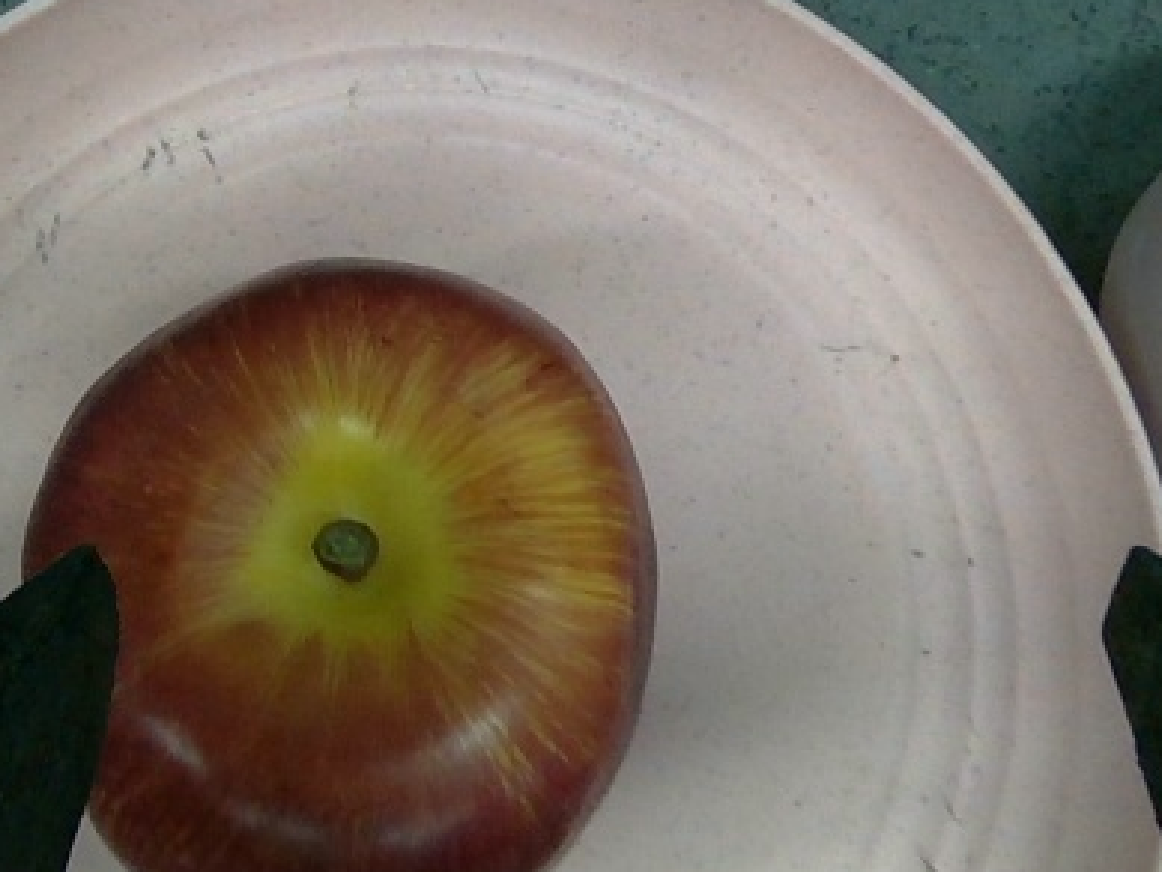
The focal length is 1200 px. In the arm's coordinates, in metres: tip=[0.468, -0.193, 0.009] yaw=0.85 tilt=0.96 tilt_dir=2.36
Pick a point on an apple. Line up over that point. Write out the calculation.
Apple: pixel (353, 488)
Where the gripper would land: (566, 643)
Error right in the image ~ -0.022 m
Error up in the image ~ 0.015 m
Image right, in the arm's axes = (cos(yaw), sin(yaw)) = (cos(0.85), sin(0.85)) = (0.660, 0.751)
Image up, in the arm's axes = (-sin(yaw), cos(yaw)) = (-0.751, 0.660)
Move = error right * image right + error up * image up = -0.022 * (0.660, 0.751) + 0.015 * (-0.751, 0.660) = (-0.026, -0.007) m
New position = tip + move = (0.468, -0.193) + (-0.026, -0.007) = (0.442, -0.200) m
Length of the move = sqrt((-0.026)**2 + (-0.007)**2) = 0.027 m
Lined up to begin with (within 0.02 m)? 0.027 >= 0.02, so no
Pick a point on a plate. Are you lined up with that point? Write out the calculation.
Plate: pixel (870, 849)
Where the gripper would land: (566, 643)
Error right in the image ~ 0.064 m
Error up in the image ~ -0.015 m
Image right, in the arm's axes = (cos(yaw), sin(yaw)) = (cos(0.85), sin(0.85)) = (0.660, 0.751)
Image up, in the arm's axes = (-sin(yaw), cos(yaw)) = (-0.751, 0.660)
Move = error right * image right + error up * image up = 0.064 * (0.660, 0.751) + (-0.015) * (-0.751, 0.660) = (0.054, 0.038) m
New position = tip + move = (0.468, -0.193) + (0.054, 0.038) = (0.522, -0.155) m
Length of the move = sqrt(0.054**2 + 0.038**2) = 0.066 m
Lined up (within 0.02 m)? 0.066 >= 0.02, so no
